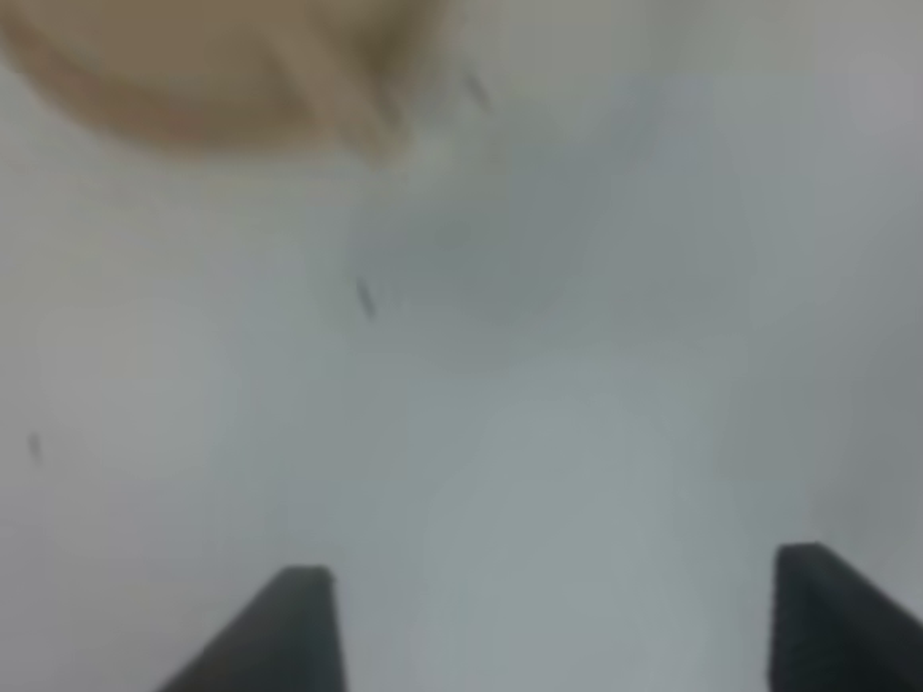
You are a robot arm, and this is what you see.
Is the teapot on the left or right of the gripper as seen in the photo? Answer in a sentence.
Aligning the TCP with the teapot requires a shift to the left.
